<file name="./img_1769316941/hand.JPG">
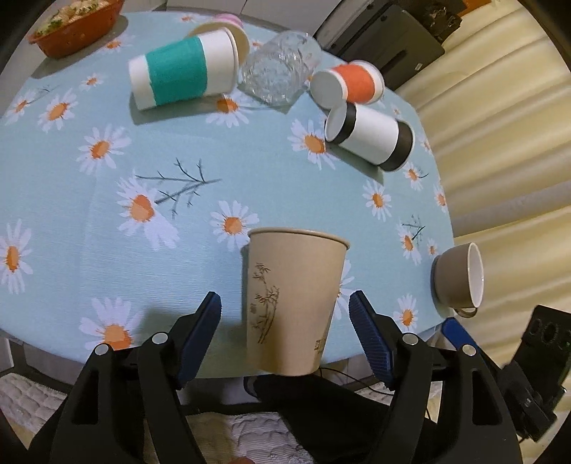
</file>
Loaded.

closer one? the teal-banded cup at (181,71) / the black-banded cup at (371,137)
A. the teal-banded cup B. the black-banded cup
A
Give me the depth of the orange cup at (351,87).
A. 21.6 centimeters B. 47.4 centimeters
A
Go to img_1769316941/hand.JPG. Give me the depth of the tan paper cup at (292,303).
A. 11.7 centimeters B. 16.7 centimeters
A
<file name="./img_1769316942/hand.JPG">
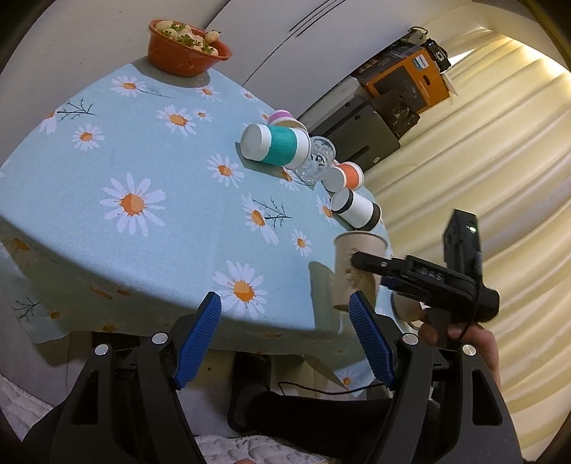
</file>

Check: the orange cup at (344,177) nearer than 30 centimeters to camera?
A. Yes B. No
B
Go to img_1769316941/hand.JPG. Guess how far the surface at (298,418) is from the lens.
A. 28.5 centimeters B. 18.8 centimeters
A
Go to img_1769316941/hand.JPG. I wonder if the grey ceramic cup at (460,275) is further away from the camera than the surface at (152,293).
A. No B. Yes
B
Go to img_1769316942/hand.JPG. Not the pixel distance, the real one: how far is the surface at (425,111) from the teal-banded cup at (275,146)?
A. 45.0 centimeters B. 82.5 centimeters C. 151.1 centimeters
C
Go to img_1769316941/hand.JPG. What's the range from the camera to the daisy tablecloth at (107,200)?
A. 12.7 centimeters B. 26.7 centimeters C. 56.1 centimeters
A
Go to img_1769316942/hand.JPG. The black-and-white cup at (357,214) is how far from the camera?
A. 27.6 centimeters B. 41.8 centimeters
B
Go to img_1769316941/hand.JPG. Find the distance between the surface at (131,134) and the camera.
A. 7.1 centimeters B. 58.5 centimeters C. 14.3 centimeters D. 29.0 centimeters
C
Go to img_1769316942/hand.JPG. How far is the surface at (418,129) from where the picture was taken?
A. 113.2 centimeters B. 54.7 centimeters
A
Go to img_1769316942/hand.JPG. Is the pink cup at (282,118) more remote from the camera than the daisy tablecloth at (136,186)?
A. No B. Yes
B
